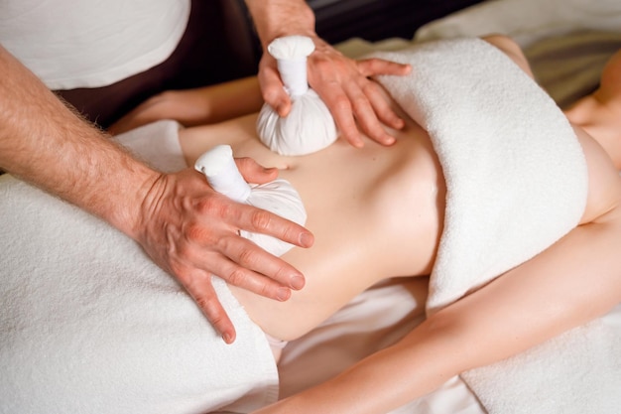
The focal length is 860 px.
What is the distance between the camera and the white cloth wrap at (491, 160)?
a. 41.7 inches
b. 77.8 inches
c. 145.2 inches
a.

